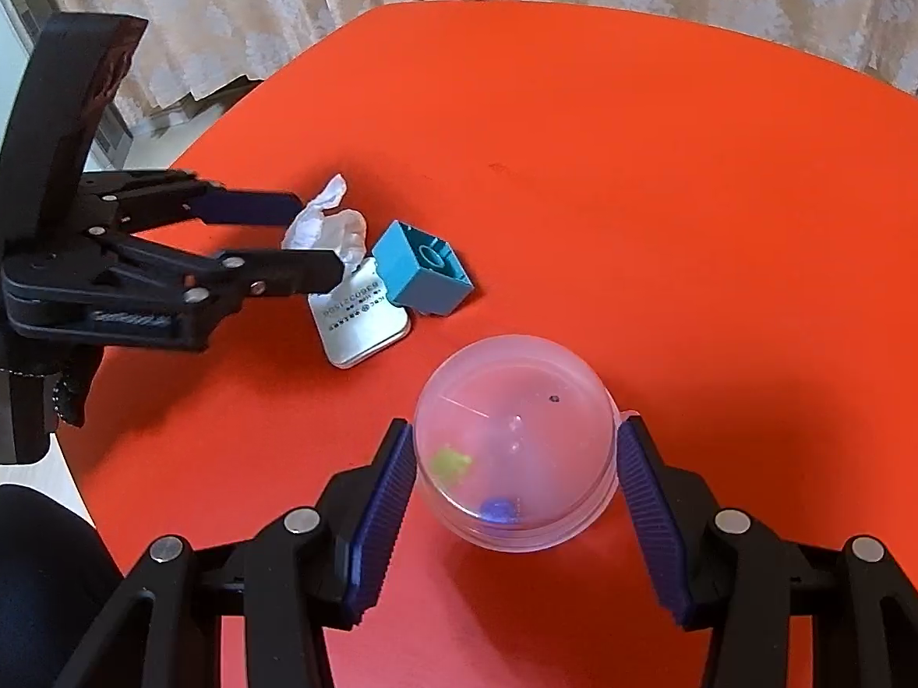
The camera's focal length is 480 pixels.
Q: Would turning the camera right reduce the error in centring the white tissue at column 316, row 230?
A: No.
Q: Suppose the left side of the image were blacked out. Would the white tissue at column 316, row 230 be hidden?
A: Yes.
